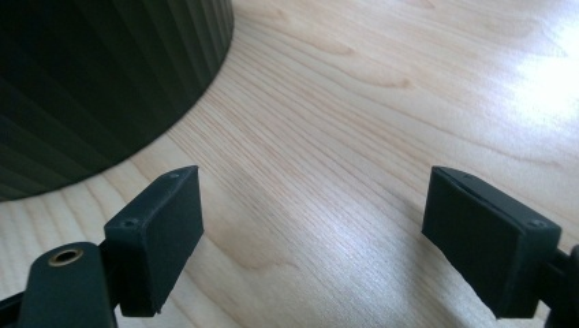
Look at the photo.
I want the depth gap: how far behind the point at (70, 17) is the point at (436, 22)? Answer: Roughly 3.0 in.
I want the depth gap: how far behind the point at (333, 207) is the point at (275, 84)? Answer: Roughly 1.3 in.
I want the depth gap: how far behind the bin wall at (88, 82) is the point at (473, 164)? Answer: Roughly 0.8 in.
